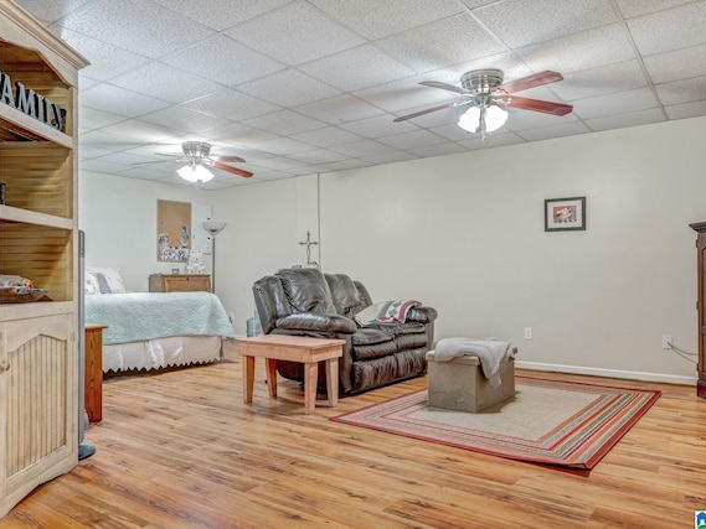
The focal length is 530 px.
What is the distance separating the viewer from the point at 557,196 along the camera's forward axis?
540cm

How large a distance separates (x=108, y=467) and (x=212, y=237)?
5904 mm

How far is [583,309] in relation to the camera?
5246 millimetres

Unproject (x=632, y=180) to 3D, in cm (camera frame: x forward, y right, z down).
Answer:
(501, 261, -79)

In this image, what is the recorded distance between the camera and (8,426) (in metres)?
2.12

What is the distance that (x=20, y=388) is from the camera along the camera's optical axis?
7.21ft

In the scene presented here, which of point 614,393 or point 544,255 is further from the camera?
point 544,255

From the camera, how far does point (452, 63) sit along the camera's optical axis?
3.51 m

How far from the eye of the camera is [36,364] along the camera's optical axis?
2301 mm

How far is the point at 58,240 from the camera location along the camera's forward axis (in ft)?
8.39

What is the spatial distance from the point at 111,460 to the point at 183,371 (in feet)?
9.13

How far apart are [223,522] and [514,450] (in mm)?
1596

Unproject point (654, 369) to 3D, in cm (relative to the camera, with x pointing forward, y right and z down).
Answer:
(489, 275, 96)

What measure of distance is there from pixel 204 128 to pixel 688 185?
4.40m

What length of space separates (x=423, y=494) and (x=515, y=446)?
87 centimetres

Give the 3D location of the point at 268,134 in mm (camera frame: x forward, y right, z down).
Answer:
(5207, -829, -1280)

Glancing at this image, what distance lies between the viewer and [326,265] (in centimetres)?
713

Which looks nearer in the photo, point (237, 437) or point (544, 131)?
point (237, 437)

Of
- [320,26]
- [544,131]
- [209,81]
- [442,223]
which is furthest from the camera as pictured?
[442,223]

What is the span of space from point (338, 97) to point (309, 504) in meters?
3.01

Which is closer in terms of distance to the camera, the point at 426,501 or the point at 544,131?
the point at 426,501

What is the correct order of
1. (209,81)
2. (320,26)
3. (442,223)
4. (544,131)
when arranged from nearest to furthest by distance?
(320,26) → (209,81) → (544,131) → (442,223)

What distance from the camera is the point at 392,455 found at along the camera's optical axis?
2.83 metres
